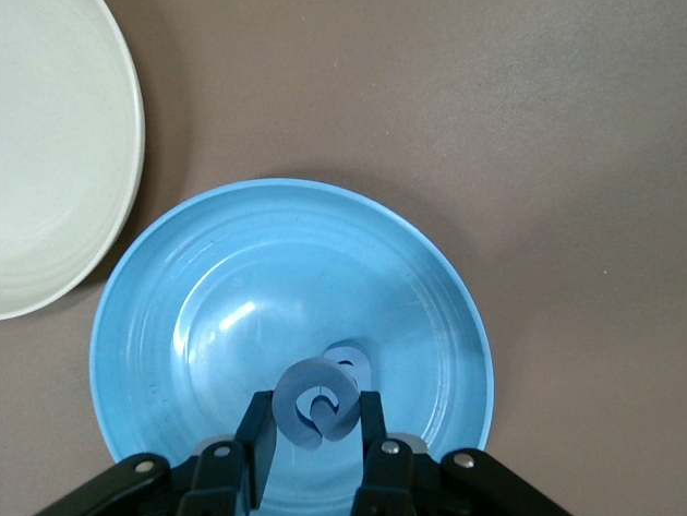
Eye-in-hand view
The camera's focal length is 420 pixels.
What depth would a depth sensor at the camera report for the surface at <509, 279>? Roughly is fine. -> about 210 millimetres
Is the blue letter at <315, 405> more in the foreground than the blue plate at <429, 280>? Answer yes or no. -> yes
Which one is deeper in the image, the surface at <189, 182> or the surface at <330, 372>? -> the surface at <189, 182>
What distance separates the surface at <607, 164> from the camera? Roughly is fine. -> about 198 millimetres
What's the camera's distance to the surface at <308, 166>? Roughly is fine. -> about 213 millimetres
Calculate the distance from the blue letter at <315, 405> to the surface at <628, 49>. Roughly is fine. -> about 208 millimetres
